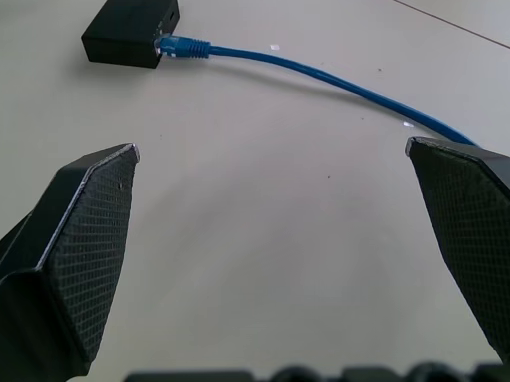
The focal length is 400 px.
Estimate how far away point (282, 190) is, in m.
0.163
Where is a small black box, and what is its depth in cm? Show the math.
Position in the image: (132, 19)
Edges: (91, 23), (171, 32)
Apparent span = sqrt((171 - 91)^2 + (32 - 23)^2) = 81 px
True span: about 4.6 cm
Distance from the camera = focal length * true span / apparent span = 400 * 4.6 / 81 = 22.7 cm
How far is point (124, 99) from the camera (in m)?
0.210
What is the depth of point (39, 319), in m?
0.061
